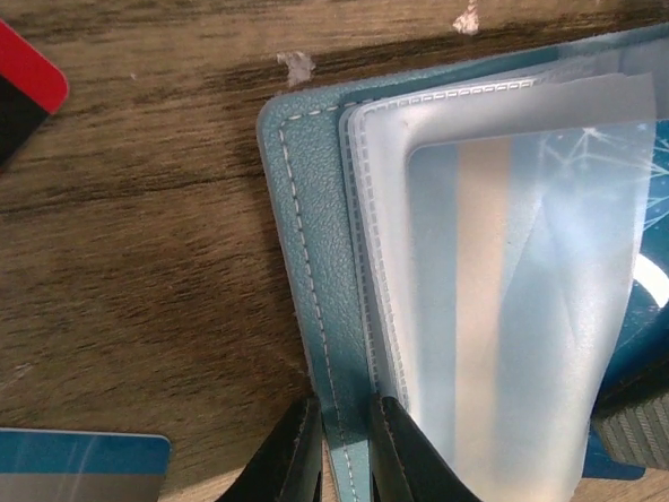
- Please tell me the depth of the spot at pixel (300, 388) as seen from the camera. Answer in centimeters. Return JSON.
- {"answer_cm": 9.3}
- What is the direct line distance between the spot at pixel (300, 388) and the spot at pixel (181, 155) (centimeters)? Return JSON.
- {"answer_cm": 5.2}
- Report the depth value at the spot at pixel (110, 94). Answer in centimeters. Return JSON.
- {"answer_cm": 6.7}
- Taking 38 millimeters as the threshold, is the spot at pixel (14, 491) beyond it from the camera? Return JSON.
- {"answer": true}
